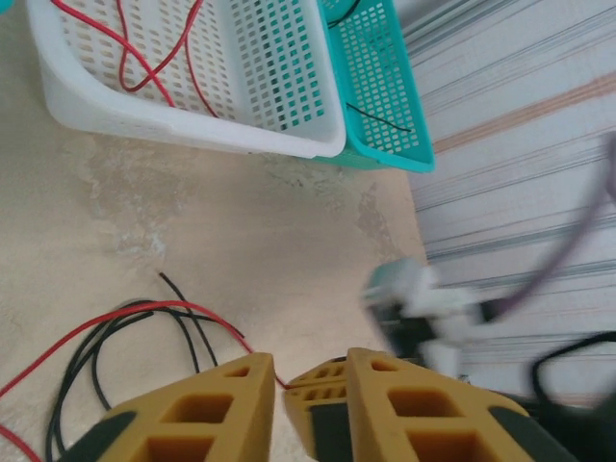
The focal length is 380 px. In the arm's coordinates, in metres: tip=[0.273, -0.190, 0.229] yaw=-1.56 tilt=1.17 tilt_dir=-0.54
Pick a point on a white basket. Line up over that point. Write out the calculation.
White basket: at (260, 53)
Spot straight below the gripper: (24, 386)
Gap right in the image ≈ 0.110 m
Gap up in the image ≈ 0.338 m
Image right, in the arm's axes = (cos(yaw), sin(yaw)) = (cos(-1.56), sin(-1.56)) = (0.011, -1.000)
Image up, in the arm's axes = (-sin(yaw), cos(yaw)) = (1.000, 0.011)
Move = gap right * image right + gap up * image up = 0.110 * (0.011, -1.000) + 0.338 * (1.000, 0.011) = (0.339, -0.106) m
New position = tip + move = (0.273, -0.190) + (0.339, -0.106) = (0.612, -0.296) m
Length of the move = sqrt(0.339^2 + (-0.106)^2) = 0.355 m
Lined up already (within 0.02 m)? 0.355 >= 0.02, so no
